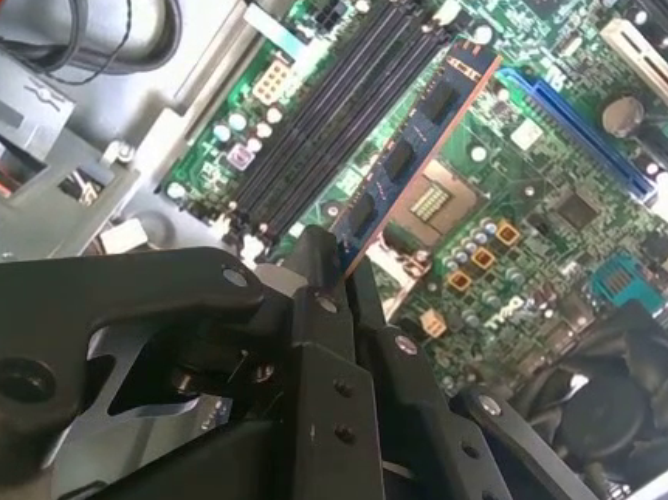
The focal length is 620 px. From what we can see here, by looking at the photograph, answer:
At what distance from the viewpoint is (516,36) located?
0.989ft

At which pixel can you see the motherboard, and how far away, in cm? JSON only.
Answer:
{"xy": [557, 211], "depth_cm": 34.0}

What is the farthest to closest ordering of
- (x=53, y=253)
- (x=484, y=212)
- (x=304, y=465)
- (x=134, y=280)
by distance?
1. (x=484, y=212)
2. (x=53, y=253)
3. (x=134, y=280)
4. (x=304, y=465)

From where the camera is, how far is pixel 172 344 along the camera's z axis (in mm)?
103

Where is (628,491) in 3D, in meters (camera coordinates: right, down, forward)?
(0.120, 0.099, 0.248)

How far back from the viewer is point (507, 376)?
0.39 metres

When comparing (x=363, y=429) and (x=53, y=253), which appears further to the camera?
(x=53, y=253)

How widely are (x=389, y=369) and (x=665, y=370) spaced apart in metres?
0.21

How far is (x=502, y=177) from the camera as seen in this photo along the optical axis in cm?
33.2

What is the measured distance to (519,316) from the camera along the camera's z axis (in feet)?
1.21

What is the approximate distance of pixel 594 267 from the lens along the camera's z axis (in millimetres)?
356

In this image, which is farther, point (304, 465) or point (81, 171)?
point (81, 171)

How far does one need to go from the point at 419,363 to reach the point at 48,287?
2.65 inches

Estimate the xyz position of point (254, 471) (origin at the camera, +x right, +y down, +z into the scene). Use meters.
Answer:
(-0.010, 0.028, 0.077)

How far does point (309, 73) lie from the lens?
0.30m

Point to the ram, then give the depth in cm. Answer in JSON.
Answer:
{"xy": [409, 164], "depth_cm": 14.6}

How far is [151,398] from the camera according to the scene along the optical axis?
10.2 cm

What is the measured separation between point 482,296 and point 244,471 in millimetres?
302

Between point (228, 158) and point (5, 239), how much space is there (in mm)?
124
